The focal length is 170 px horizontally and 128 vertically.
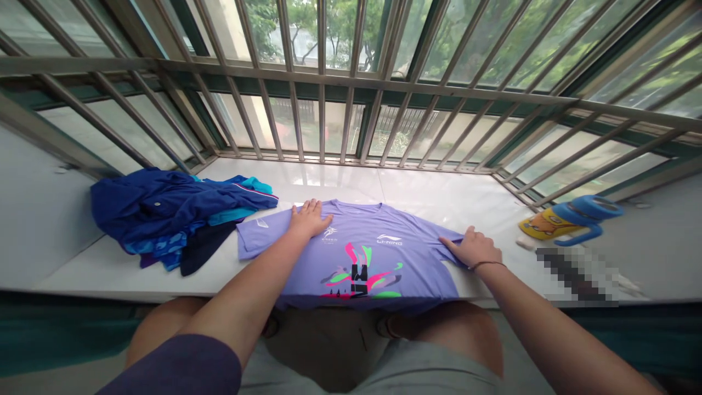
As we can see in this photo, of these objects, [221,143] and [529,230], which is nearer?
[529,230]

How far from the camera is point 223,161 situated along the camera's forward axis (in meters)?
0.841

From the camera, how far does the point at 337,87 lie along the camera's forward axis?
0.610 m

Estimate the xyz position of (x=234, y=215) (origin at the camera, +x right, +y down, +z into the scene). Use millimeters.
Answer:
(-350, 95, 533)

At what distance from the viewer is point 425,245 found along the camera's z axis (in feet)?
1.693

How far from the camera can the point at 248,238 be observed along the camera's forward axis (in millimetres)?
494

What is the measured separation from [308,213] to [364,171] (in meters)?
0.517

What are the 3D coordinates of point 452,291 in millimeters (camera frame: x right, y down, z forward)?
(266, 329, 424)

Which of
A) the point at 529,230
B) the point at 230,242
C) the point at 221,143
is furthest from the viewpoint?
the point at 221,143

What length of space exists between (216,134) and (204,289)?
80.7cm

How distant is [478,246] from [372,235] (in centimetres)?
29.0

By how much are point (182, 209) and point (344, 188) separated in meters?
0.765

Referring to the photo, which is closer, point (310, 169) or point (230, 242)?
point (230, 242)

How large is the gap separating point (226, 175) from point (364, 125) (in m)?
0.781

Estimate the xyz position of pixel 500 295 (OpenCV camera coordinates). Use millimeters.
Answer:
(315, 278, 345)

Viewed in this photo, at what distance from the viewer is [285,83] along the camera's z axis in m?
0.568

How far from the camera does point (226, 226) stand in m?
0.515

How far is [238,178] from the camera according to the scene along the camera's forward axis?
0.700 metres

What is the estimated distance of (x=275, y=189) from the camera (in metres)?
1.062

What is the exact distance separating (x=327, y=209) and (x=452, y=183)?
0.751 m

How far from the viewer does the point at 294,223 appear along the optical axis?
1.641 feet

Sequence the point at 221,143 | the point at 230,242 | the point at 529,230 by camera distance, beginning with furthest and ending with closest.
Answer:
the point at 221,143 → the point at 529,230 → the point at 230,242
